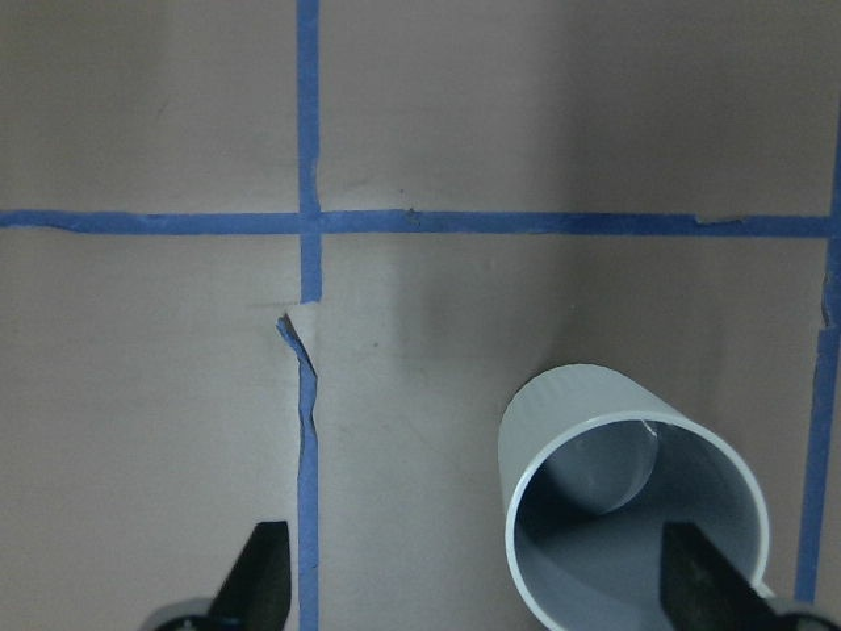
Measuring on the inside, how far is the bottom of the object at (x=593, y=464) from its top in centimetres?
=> 9.4 cm
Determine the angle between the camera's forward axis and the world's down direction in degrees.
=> 7°
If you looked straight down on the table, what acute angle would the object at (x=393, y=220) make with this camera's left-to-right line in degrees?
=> 1°
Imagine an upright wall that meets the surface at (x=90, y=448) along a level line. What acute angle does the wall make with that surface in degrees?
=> 90°
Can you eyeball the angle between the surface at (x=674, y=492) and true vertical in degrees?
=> 1°
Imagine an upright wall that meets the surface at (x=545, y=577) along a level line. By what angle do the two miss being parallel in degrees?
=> 0°
